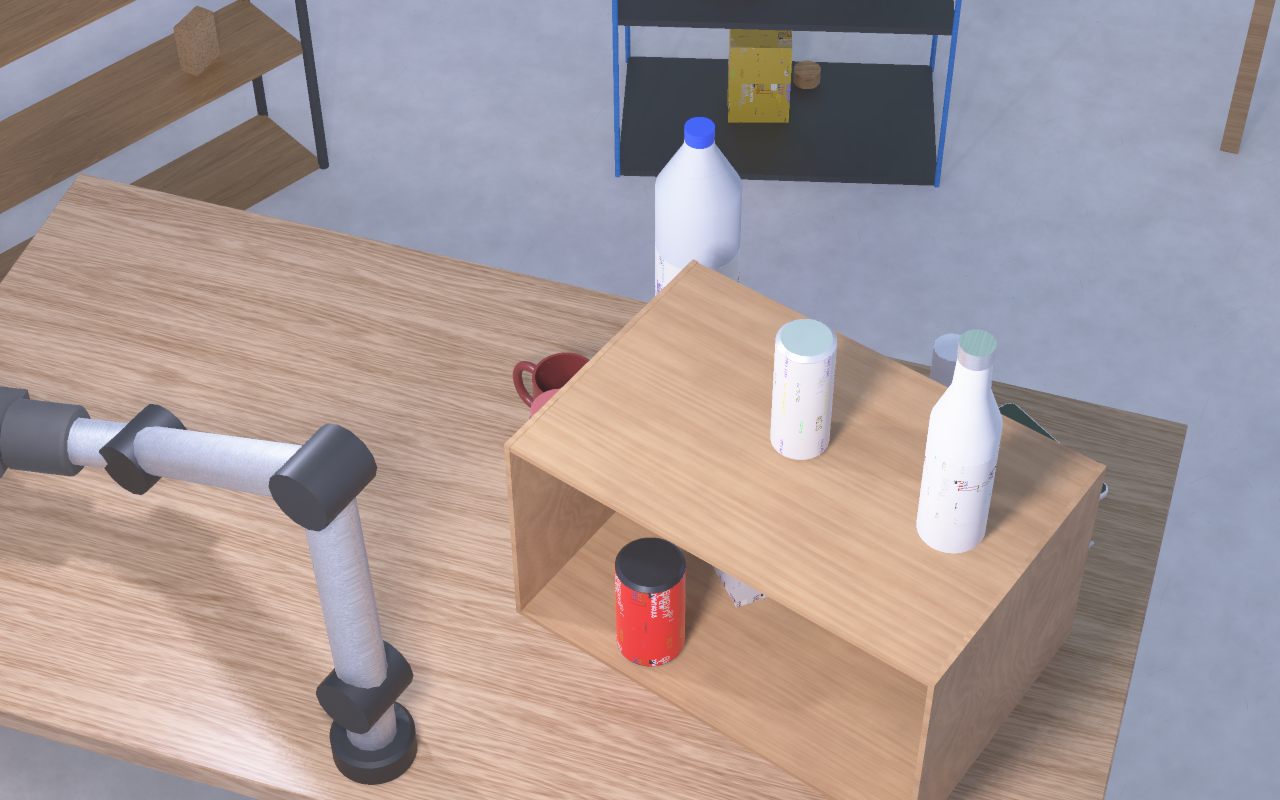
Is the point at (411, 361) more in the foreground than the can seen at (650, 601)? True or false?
False.
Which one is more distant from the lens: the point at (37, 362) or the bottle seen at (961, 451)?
The point at (37, 362).
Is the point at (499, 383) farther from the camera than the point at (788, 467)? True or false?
True.
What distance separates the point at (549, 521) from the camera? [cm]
224 cm.
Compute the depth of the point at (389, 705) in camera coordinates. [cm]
209 cm.
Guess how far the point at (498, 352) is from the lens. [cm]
252 cm.
